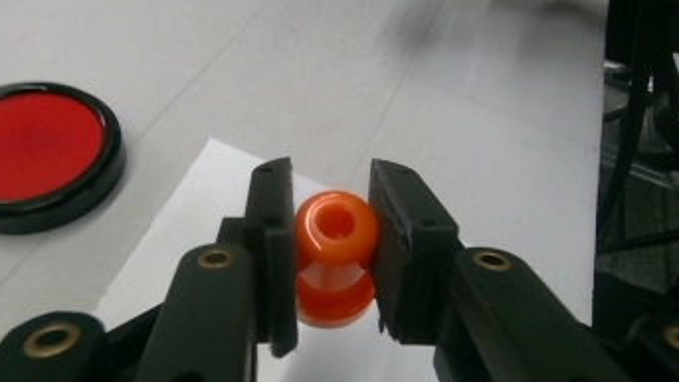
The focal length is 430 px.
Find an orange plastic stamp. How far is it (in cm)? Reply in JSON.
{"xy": [337, 228], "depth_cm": 10.2}
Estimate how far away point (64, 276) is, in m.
0.15
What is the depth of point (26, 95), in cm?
17.7
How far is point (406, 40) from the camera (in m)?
0.25
